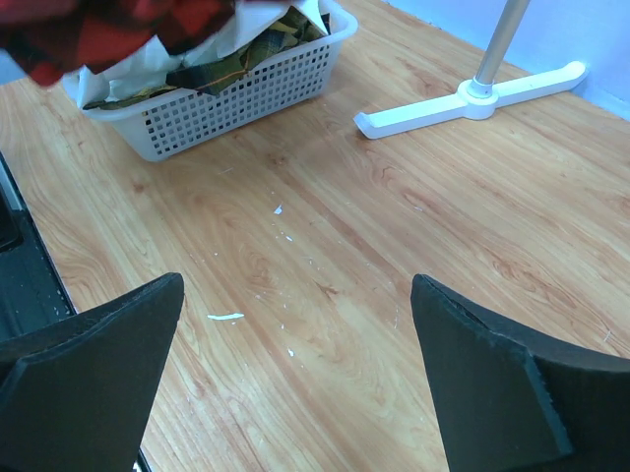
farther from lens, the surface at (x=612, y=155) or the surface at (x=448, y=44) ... surface at (x=448, y=44)
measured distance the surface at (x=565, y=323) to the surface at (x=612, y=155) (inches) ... 10.8
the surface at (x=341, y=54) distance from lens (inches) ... 25.2
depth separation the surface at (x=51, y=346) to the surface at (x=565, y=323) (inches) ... 10.9
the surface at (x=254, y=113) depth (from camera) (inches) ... 20.0
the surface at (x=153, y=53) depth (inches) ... 15.0
